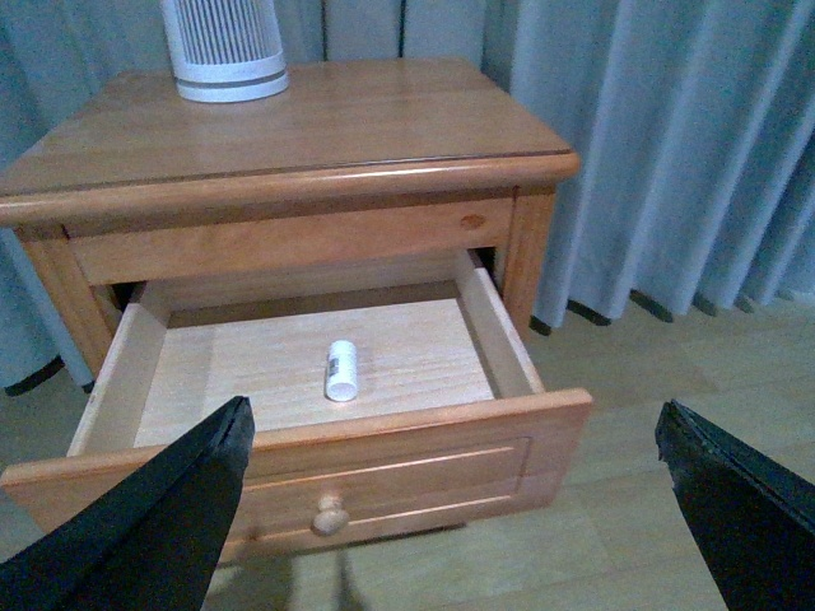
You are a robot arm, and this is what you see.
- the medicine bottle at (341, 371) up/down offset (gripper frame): down by 207 millimetres
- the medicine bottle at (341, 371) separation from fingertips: 368 millimetres
